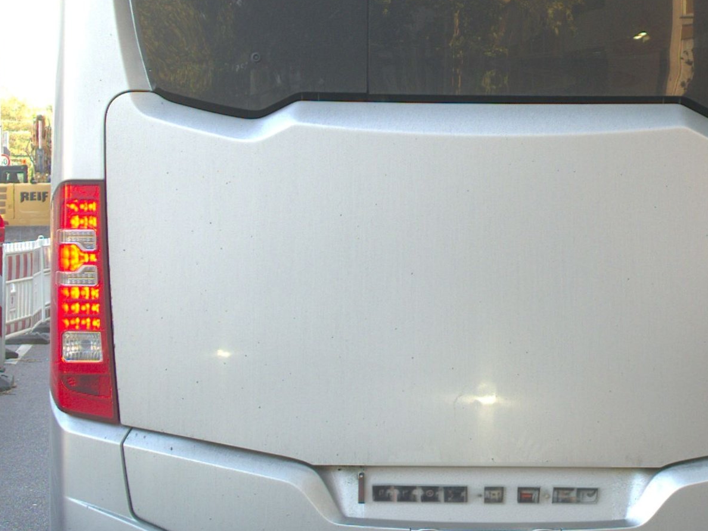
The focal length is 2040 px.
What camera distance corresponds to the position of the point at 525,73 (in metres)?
5.73

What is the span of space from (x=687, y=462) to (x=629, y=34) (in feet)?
3.93

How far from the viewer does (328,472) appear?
225 inches

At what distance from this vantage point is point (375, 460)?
5726 millimetres

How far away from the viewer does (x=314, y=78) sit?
569 centimetres

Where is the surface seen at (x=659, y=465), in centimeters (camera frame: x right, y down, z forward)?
(85, 55, 570)

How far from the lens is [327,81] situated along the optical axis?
569 cm

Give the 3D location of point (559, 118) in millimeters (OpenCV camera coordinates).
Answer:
(582, -414, 5786)

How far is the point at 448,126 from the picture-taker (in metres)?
5.68

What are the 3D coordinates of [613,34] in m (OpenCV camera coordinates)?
(0.72, -0.64, 5.64)

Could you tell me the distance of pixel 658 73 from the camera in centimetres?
568

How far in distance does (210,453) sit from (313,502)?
1.05ft

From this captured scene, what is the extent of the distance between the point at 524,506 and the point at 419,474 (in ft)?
1.02

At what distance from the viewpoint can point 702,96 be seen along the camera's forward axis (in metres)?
5.69

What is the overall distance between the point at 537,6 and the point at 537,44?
0.10 meters

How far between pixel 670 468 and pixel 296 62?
1537 millimetres

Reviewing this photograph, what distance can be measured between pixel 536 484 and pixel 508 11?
131 centimetres

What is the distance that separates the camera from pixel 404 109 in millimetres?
5698
